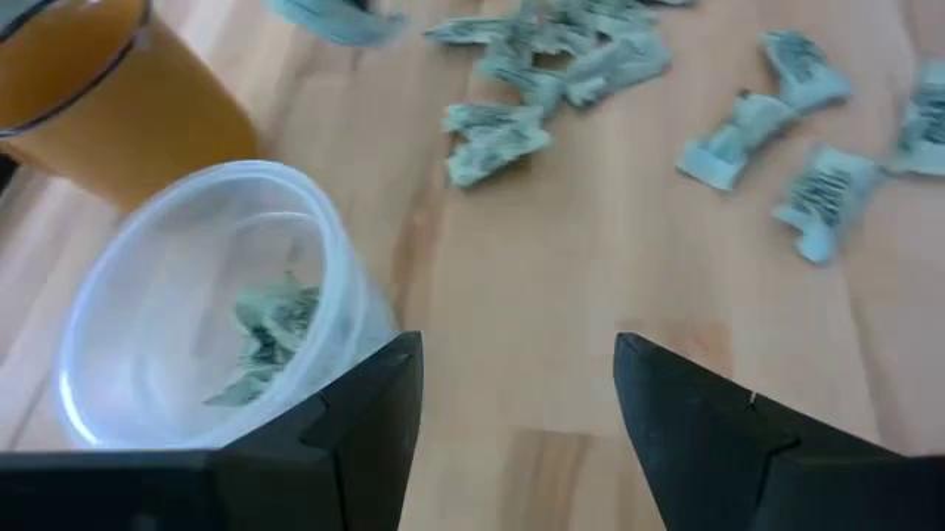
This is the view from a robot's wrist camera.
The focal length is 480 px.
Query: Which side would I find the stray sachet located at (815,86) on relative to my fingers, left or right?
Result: right
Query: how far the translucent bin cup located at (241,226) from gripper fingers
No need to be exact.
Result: 14 cm
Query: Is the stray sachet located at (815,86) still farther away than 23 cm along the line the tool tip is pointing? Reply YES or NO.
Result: NO
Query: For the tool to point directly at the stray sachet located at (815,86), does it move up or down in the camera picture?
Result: up
